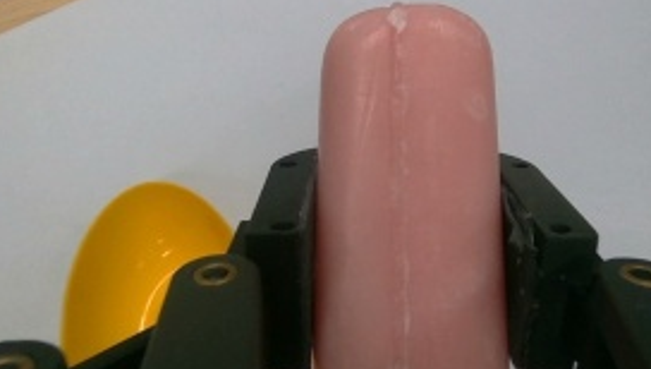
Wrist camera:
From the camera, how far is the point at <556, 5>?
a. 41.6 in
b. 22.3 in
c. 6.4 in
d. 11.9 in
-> d. 11.9 in
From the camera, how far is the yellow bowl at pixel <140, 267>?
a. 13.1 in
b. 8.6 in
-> b. 8.6 in
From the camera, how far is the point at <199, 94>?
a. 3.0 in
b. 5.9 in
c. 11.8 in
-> c. 11.8 in
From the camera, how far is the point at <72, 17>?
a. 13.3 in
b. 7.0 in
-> a. 13.3 in
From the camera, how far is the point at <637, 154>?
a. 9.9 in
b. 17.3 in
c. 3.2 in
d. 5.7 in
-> a. 9.9 in
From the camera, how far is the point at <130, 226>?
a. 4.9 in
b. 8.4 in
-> b. 8.4 in
